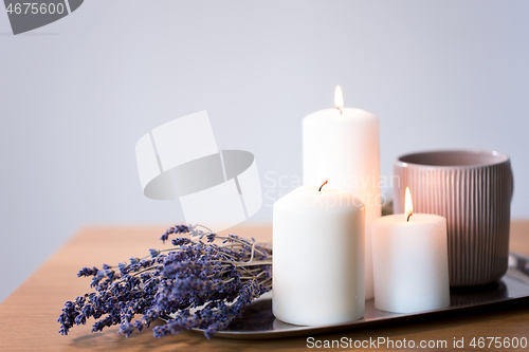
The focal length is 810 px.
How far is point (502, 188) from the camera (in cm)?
68.2
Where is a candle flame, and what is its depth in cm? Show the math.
Location: (408, 204)
Edges: (407, 187), (408, 220)
Span in the image = √((408 - 407)² + (220 - 187)²) = 33 px
True span ≈ 2.6 cm
Distance from the camera = focal length · true span / span in the image = 810 · 2.6 / 33 = 63.8 cm
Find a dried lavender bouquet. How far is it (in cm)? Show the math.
Location: (176, 284)
Edges: (59, 316), (271, 263)
Span in the image = √((271 - 59)² + (316 - 263)²) = 219 px
True span ≈ 16.4 cm
Distance from the camera = focal length · true span / span in the image = 810 · 16.4 / 219 = 60.7 cm
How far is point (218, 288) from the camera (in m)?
0.606
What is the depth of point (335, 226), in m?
0.594
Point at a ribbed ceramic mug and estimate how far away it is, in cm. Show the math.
Location: (462, 206)
Edges: (432, 151), (500, 276)
Span in the image = √((500 - 432)² + (276 - 151)²) = 142 px
True span ≈ 12.0 cm
Distance from the camera = focal length · true span / span in the image = 810 · 12.0 / 142 = 68.5 cm
